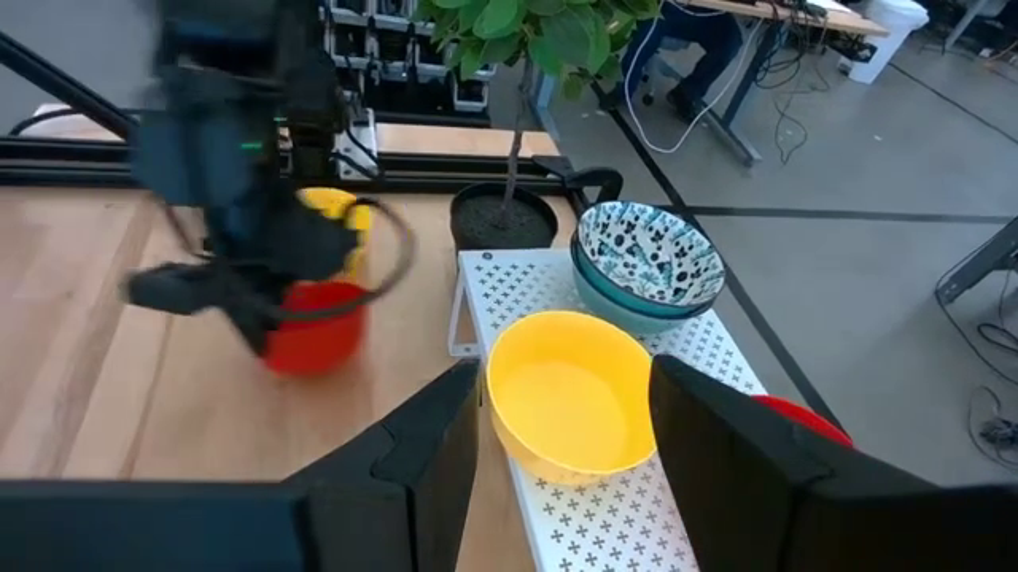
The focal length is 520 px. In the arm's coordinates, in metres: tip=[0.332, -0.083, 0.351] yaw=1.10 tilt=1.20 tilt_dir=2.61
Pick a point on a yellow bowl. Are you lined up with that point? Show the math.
Yellow bowl: at (568, 390)
Spot straight below the gripper: below the picture
Offset right in the picture ≈ 0.064 m
Offset up in the picture ≈ 0.156 m
Picture right, in the arm's axes = (cos(yaw), sin(yaw)) = (cos(1.10), sin(1.10)) = (0.454, 0.891)
Picture up, in the arm's axes = (-sin(yaw), cos(yaw)) = (-0.891, 0.454)
Move = offset right · picture right + offset up · picture up = 0.064 · (0.454, 0.891) + 0.156 · (-0.891, 0.454) = (-0.110, 0.128) m
Target = tip + move = (0.332, -0.083) + (-0.110, 0.128) = (0.222, 0.045) m
Distance to move = √((-0.110)² + 0.128²) = 0.169 m
Lined up (within 0.02 m)? 0.169 ≥ 0.02, so no
